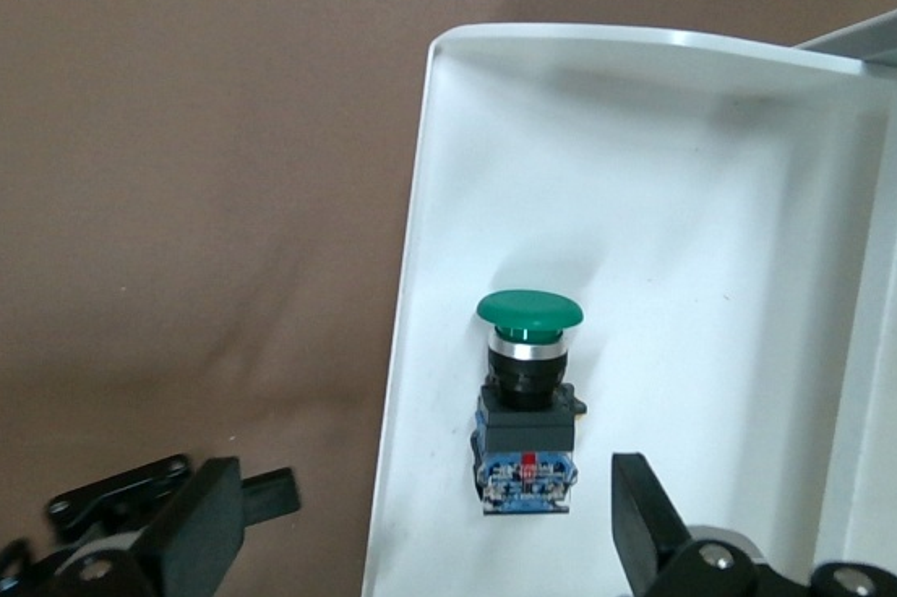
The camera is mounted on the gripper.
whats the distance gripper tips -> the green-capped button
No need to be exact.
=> 7 cm.
